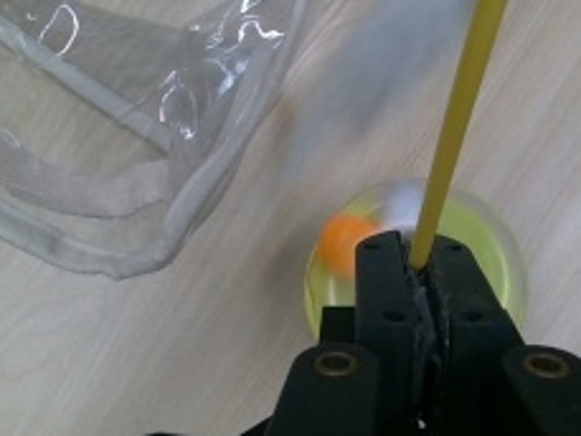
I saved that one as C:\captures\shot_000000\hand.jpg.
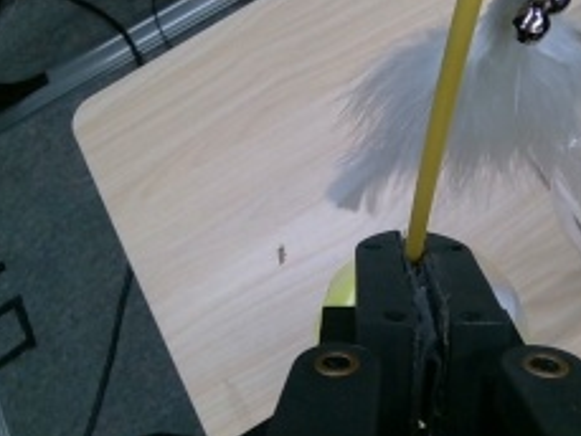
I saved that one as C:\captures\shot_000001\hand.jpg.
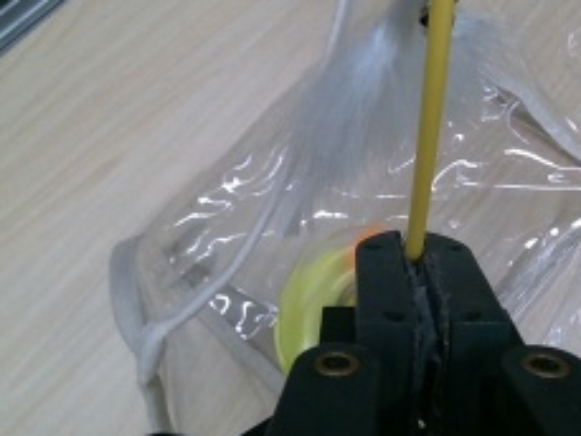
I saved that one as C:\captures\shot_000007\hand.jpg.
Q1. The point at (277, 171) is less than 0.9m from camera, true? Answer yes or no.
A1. Yes.

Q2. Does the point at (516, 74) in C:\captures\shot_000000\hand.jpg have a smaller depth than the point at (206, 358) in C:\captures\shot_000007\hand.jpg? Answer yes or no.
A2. Yes.

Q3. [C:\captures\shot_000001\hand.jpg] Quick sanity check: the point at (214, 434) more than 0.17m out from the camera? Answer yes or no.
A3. Yes.

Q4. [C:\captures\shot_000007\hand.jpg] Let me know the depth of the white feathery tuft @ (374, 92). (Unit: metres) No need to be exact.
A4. 0.37m.

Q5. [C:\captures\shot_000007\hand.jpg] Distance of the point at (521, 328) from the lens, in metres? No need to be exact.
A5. 0.32m.

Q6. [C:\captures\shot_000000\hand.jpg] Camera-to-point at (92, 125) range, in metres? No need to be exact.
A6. 0.29m.

